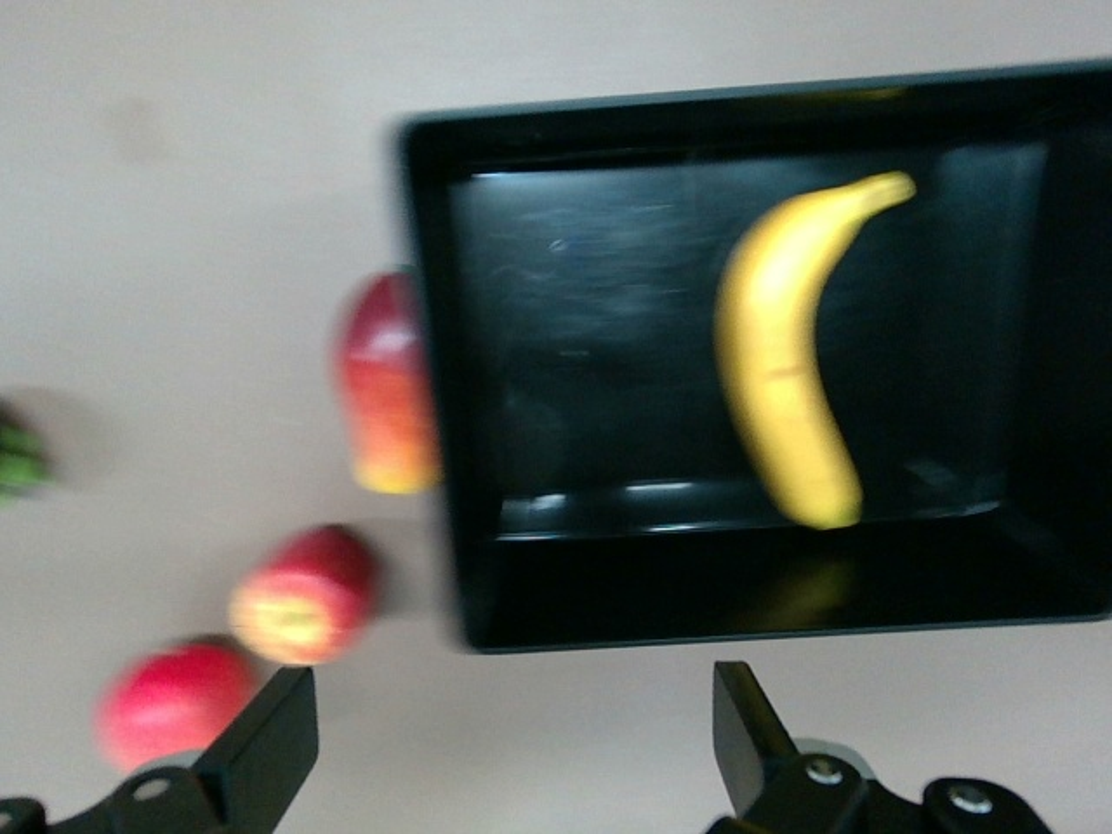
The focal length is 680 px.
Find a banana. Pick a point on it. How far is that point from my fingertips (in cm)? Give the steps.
Where the fingertips would meet: at (519, 679), depth ≈ 16.4 cm
Banana: at (782, 264), depth ≈ 33.2 cm
Ahead = object depth − fingertip depth = 33.2 − 16.4 = 16.8 cm
Right of the fingertips ≈ 12.0 cm
Down from the fingertips ≈ -14.1 cm
Distance = √(ahead² + right² + down²) = √(16.8² + 12.0² + (-14.1)²) = 25.0 cm
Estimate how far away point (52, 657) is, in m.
0.448
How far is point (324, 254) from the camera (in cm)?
36.8
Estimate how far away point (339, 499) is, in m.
0.410
